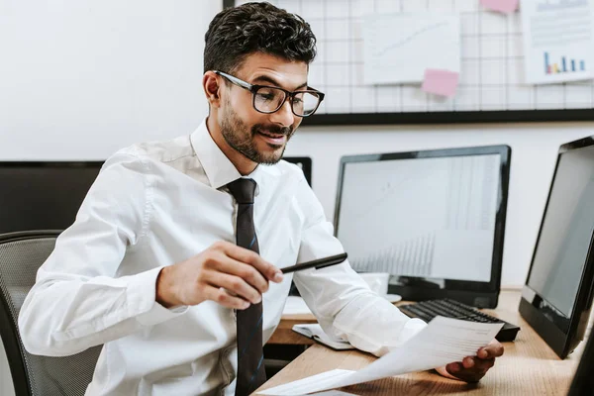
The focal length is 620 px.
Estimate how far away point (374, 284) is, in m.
1.588
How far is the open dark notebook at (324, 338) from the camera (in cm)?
125.2
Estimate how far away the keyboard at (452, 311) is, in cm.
131.9
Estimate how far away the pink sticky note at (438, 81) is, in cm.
187.4
